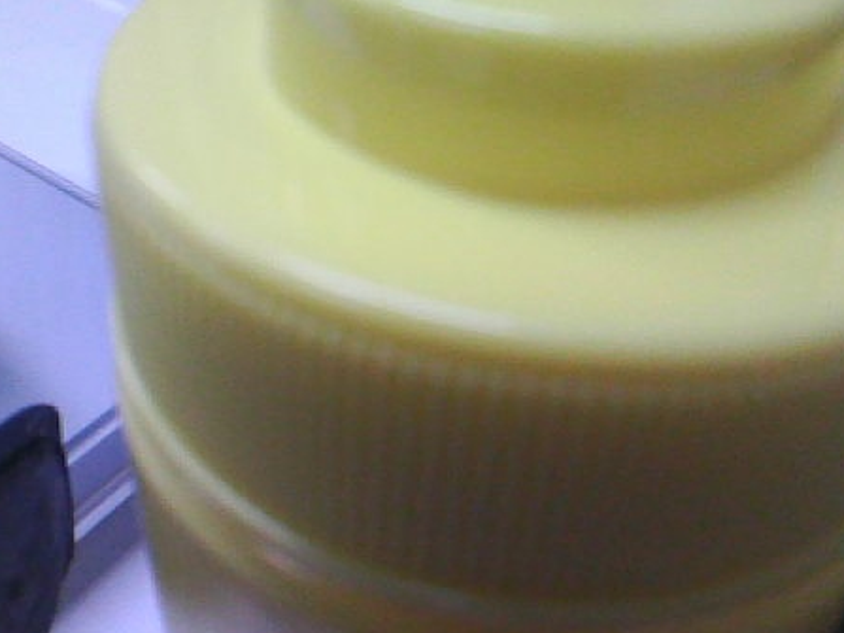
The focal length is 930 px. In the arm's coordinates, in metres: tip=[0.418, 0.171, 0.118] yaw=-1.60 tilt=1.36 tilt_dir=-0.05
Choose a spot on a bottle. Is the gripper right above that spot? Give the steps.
Bottle: at (539, 261)
Spot straight below the gripper: (405, 473)
Error right in the picture ≈ 0.002 m
Error up in the picture ≈ -0.031 m (measured in the arm's xy plane; from this camera angle, the point appears above the landing spot)
Picture right, in the arm's axes = (cos(yaw), sin(yaw)) = (cos(-1.60), sin(-1.60)) = (-0.029, -1.000)
Picture up, in the arm's axes = (-sin(yaw), cos(yaw)) = (1.000, -0.029)
Move = error right × picture right + error up × picture up = 0.002 × (-0.029, -1.000) + (-0.031) × (1.000, -0.029) = (-0.031, -0.001) m
Goal = tip + move = (0.418, 0.171) + (-0.031, -0.001) = (0.387, 0.170) m
Distance to move = √((-0.031)² + (-0.001)²) = 0.031 m
Lined up (within 0.02 m)? 0.031 ≥ 0.02, so no
